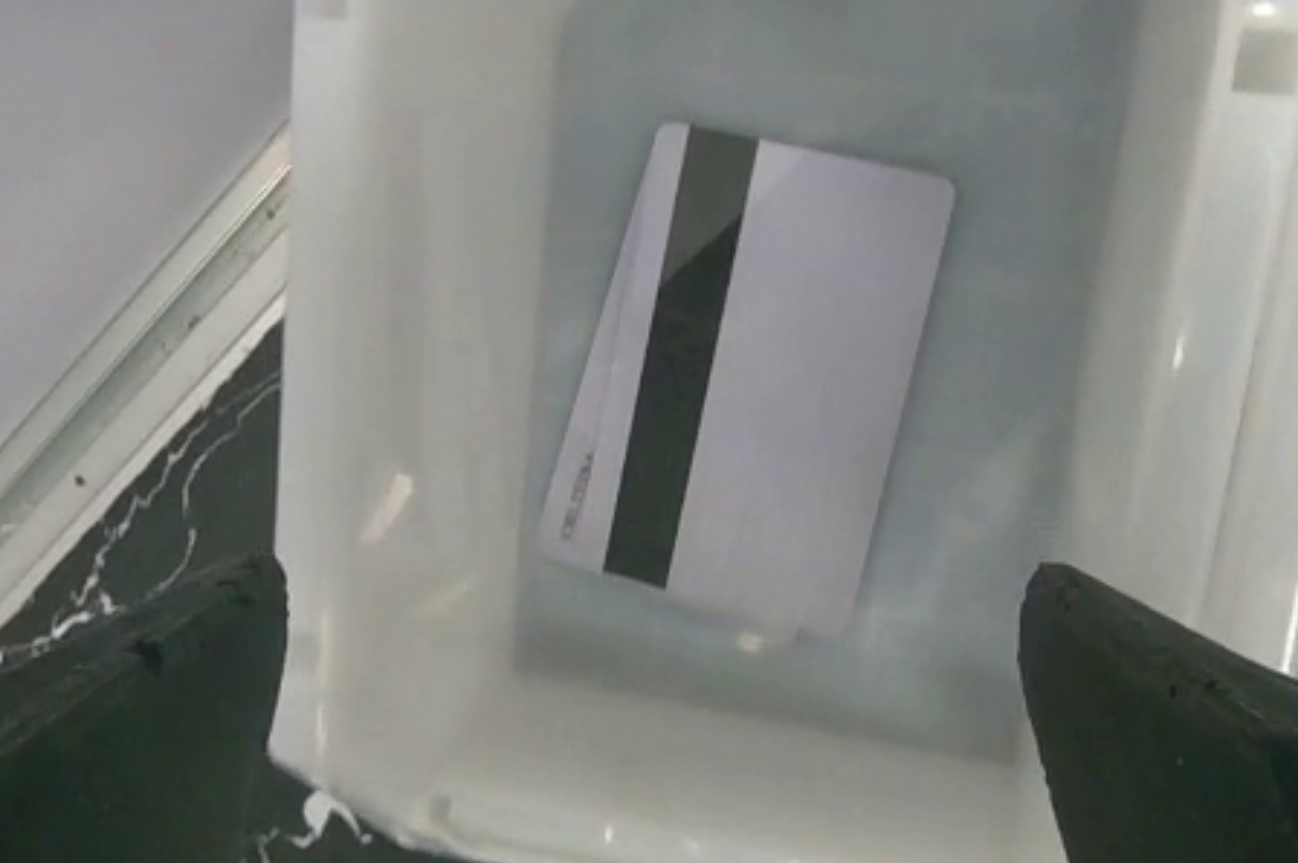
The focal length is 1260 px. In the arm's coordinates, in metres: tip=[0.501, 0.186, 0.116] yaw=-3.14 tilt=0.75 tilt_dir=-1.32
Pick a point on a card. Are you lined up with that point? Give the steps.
Card: at (734, 430)
Going straight down, the gripper lands at: (753, 470)
Offset right in the picture ≈ -0.004 m
Offset up in the picture ≈ 0.008 m
Picture right, in the arm's axes = (cos(yaw), sin(yaw)) = (cos(-3.14), sin(-3.14)) = (-1.000, -0.002)
Picture up, in the arm's axes = (-sin(yaw), cos(yaw)) = (0.002, -1.000)
Move = offset right * picture right + offset up * picture up = -0.004 * (-1.000, -0.002) + 0.008 * (0.002, -1.000) = (0.004, -0.008) m
New position = tip + move = (0.501, 0.186) + (0.004, -0.008) = (0.505, 0.178) m
Length of the move = sqrt(0.004^2 + (-0.008)^2) = 0.009 m
Lined up (within 0.02 m)? 0.009 < 0.02, so yes
